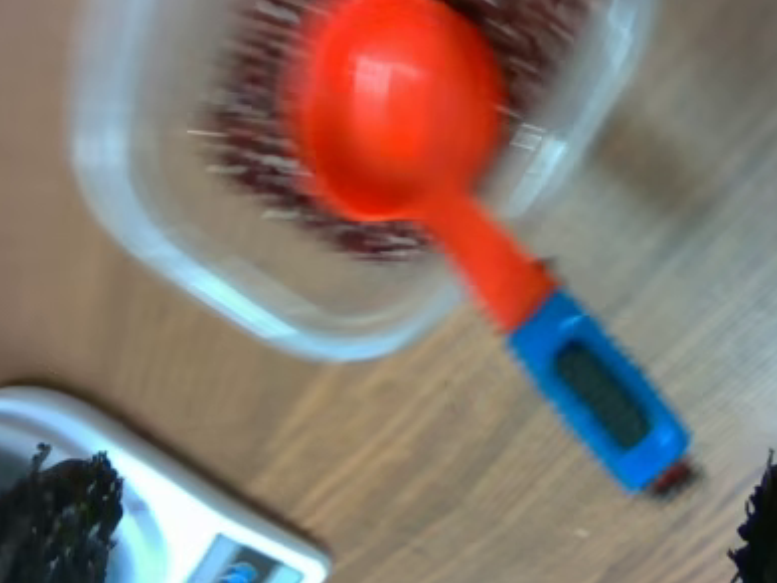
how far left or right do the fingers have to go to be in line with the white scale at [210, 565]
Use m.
It comes to 0.128 m left.
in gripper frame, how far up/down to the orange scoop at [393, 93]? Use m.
Move the gripper 0.036 m up.
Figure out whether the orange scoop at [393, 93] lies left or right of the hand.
That's left.
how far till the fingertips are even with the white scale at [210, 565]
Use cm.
I'd say 18.3 cm.
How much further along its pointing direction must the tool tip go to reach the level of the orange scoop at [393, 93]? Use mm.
Approximately 119 mm.
